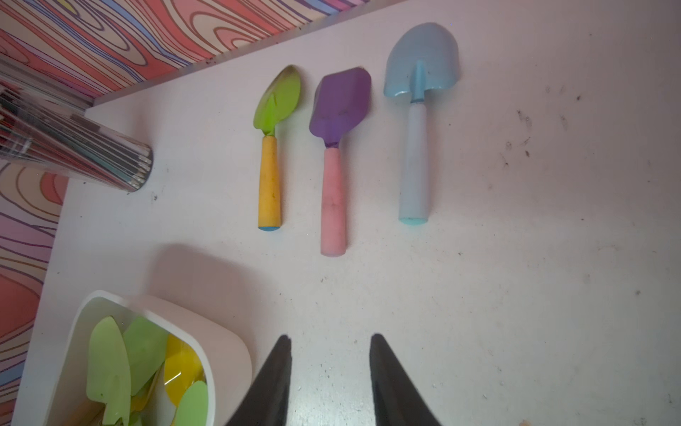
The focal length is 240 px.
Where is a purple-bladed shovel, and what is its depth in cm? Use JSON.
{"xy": [344, 89], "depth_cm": 26.4}
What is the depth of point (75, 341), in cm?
28.7
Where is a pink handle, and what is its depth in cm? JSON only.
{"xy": [334, 243], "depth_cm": 23.0}
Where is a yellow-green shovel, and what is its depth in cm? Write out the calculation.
Pixel: (277, 104)
Opposite edges: (259, 228), (281, 71)
Size in pixels = √((281 - 259)² + (228 - 71)²) = 159 px
Physical size ≈ 19.8 cm
Depth = focal length × physical size / size in pixels = 240 × 19.8 / 159 = 29.9 cm
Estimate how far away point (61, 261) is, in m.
0.467
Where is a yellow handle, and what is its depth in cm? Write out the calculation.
Pixel: (268, 205)
Opposite edges: (269, 136), (269, 230)
Size in pixels = 230 - 136 = 94 px
Physical size ≈ 10.3 cm
Depth = focal length × physical size / size in pixels = 240 × 10.3 / 94 = 26.3 cm
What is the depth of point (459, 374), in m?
0.193
